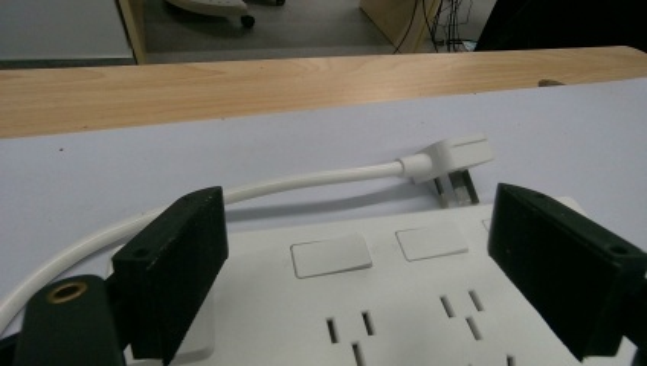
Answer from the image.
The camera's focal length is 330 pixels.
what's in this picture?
A white power strip with its cord and plug lies on a white surface, with two black gripper fingers in the foreground.
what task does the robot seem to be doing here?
Probably handling a power strip or its plug
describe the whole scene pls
Two black gripper fingers reach in over a white power strip with slotted outlets and rectangular switches. Its white cable curves behind it and ends in a plug, all on a white surface with a wood-coloured edge. Beyond that are a grey floor, part of a wheeled base and some dark cables.
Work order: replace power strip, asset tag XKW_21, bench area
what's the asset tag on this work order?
XKW_21
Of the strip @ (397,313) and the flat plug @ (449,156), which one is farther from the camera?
My answer is the flat plug.
